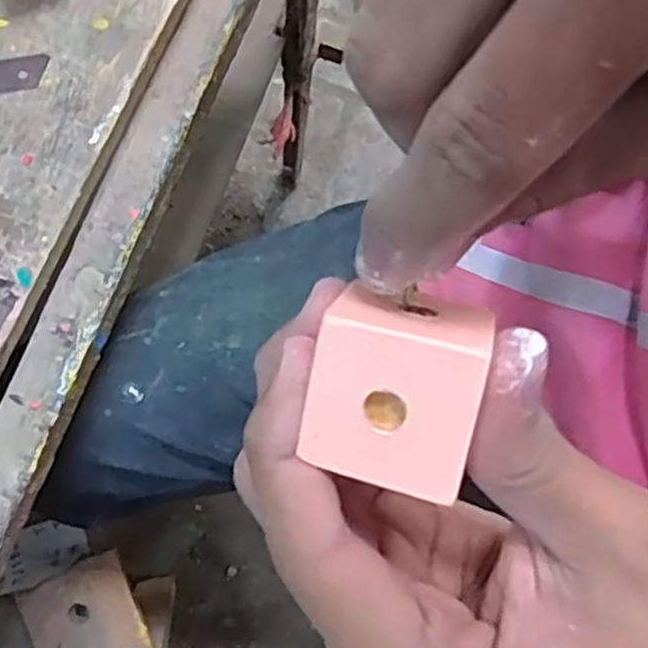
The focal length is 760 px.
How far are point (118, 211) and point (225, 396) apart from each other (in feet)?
0.385

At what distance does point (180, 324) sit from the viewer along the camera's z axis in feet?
1.399

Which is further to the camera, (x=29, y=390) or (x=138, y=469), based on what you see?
(x=138, y=469)

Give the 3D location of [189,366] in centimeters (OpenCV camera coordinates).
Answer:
(-7.7, 2.4, 41.8)

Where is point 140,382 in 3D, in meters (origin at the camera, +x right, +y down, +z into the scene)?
(-0.105, 0.033, 0.423)

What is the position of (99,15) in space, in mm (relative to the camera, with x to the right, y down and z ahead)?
(-119, -163, 386)

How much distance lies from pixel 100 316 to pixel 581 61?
32.8 centimetres

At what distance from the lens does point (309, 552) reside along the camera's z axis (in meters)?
0.139

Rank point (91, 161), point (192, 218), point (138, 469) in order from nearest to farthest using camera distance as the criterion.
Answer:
point (91, 161) < point (138, 469) < point (192, 218)

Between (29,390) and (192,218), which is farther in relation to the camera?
(192,218)

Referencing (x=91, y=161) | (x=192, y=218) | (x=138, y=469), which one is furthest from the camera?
(x=192, y=218)

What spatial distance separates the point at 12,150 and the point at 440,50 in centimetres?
31.8

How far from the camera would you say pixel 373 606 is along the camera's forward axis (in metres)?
0.141

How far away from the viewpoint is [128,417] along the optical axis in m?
0.427

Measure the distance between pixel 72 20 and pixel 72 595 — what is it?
0.460 m

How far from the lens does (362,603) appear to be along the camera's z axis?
140mm

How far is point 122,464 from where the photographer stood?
0.436 meters

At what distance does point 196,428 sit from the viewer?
429 mm

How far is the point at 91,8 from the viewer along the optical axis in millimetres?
387

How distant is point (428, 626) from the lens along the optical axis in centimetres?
14.6

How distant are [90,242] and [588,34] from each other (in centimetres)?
33.2
